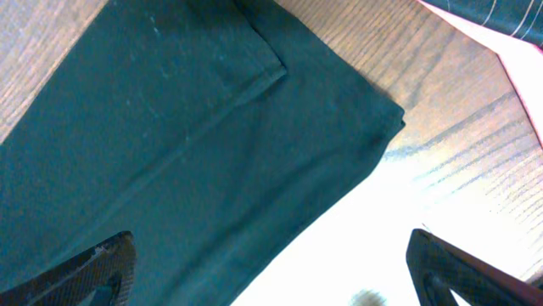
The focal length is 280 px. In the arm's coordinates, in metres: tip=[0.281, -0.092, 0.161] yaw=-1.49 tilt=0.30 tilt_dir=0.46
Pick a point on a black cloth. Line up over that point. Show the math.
Black cloth: at (202, 128)
Spot straight below the gripper: (290, 162)
Offset right in the image ≈ -0.087 m
Offset up in the image ≈ 0.031 m
Image right, in the arm's axes = (cos(yaw), sin(yaw)) = (cos(-1.49), sin(-1.49)) = (0.081, -0.997)
Image up, in the arm's axes = (-sin(yaw), cos(yaw)) = (0.997, 0.081)
Move = offset right * image right + offset up * image up = -0.087 * (0.081, -0.997) + 0.031 * (0.997, 0.081) = (0.024, 0.089) m
Goal = tip + move = (0.281, -0.092) + (0.024, 0.089) = (0.305, -0.003) m
Length of the move = sqrt(0.024^2 + 0.089^2) = 0.092 m
Lined up already (within 0.02 m)? 0.092 >= 0.02, so no
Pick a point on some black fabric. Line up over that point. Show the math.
Black fabric: at (510, 16)
Spot straight below the gripper: (290, 162)
Offset right in the image ≈ 0.160 m
Offset up in the image ≈ 0.119 m
Image right, in the arm's axes = (cos(yaw), sin(yaw)) = (cos(-1.49), sin(-1.49)) = (0.081, -0.997)
Image up, in the arm's axes = (-sin(yaw), cos(yaw)) = (0.997, 0.081)
Move = offset right * image right + offset up * image up = 0.160 * (0.081, -0.997) + 0.119 * (0.997, 0.081) = (0.132, -0.150) m
Goal = tip + move = (0.281, -0.092) + (0.132, -0.150) = (0.413, -0.242) m
Length of the move = sqrt(0.132^2 + (-0.150)^2) = 0.200 m
Lined up already (within 0.02 m)? 0.200 >= 0.02, so no
